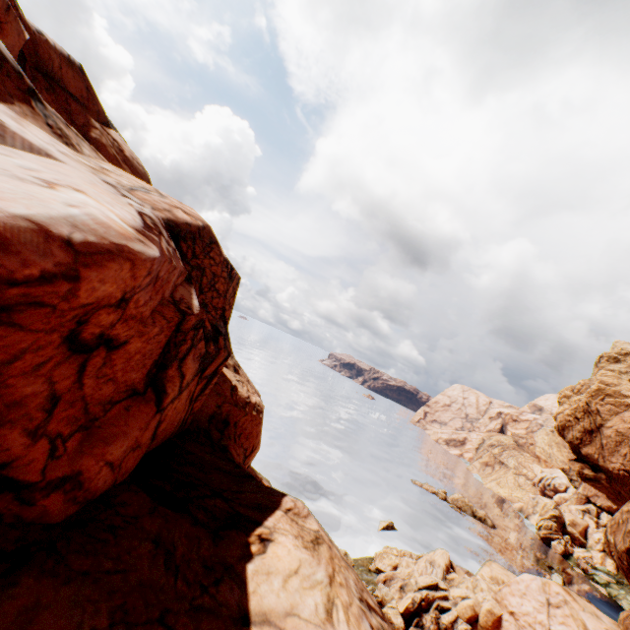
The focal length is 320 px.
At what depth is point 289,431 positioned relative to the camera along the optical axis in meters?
67.1

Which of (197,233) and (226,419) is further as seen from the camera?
(226,419)

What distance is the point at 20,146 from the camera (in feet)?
23.9

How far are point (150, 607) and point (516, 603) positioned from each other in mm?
32864

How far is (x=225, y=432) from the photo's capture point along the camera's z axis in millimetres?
17156

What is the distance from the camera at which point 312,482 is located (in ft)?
160

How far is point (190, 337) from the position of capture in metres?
9.64

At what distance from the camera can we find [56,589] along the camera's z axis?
5.07 meters

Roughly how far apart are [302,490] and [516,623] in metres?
27.0

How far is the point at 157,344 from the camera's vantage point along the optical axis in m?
8.21

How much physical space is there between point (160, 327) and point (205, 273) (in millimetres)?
4106

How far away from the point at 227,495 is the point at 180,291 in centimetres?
630

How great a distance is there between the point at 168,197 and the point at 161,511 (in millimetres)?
11727

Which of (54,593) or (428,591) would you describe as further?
(428,591)

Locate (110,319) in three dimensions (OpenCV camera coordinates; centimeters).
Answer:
(-387, 8, 596)

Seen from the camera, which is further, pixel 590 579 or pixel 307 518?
pixel 590 579

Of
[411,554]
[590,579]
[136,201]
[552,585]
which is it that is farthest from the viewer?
[590,579]

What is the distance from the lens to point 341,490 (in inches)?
1987

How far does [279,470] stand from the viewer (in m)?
48.3

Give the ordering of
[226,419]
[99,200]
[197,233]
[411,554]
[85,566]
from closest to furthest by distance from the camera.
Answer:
[85,566] → [99,200] → [197,233] → [226,419] → [411,554]

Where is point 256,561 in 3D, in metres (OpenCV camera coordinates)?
(-1.42, 6.00, 7.66)

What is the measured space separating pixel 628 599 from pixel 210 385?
86.4m

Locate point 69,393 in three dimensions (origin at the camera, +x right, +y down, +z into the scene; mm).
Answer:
(-4803, 1530, 6160)
